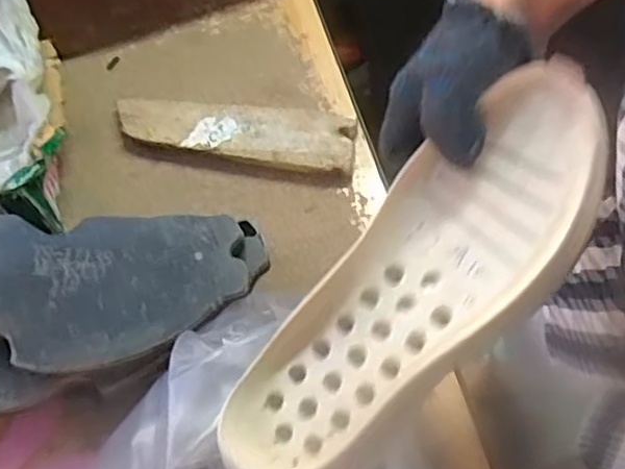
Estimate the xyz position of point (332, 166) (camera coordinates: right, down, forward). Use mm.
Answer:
(21, -64, 656)

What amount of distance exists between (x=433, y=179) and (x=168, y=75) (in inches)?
17.27

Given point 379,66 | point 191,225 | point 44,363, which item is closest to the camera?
point 44,363

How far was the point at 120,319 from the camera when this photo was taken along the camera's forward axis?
499 millimetres

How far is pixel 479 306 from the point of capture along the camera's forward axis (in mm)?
339

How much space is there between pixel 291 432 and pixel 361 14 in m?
1.35

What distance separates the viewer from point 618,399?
425 mm

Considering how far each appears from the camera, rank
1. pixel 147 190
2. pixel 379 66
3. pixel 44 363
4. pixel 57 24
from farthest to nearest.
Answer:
pixel 379 66 > pixel 57 24 > pixel 147 190 > pixel 44 363

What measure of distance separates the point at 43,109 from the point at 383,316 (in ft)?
1.48

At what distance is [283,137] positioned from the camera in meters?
0.67

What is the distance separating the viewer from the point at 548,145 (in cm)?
35.3

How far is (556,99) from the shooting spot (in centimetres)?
35.2

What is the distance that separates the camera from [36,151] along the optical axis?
2.042 feet

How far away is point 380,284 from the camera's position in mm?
367

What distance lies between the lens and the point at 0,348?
0.51 meters

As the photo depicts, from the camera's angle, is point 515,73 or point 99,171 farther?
point 99,171

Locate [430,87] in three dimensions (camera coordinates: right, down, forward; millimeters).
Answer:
(62, -76, 352)

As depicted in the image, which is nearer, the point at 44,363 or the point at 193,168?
the point at 44,363

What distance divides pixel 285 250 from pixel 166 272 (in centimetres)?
14.2

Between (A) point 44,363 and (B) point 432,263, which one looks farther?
(A) point 44,363

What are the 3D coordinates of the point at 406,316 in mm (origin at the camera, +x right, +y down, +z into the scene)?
(50, 43, 355)

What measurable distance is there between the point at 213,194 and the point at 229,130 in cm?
6.5

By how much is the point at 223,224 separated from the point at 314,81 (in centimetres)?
24.0
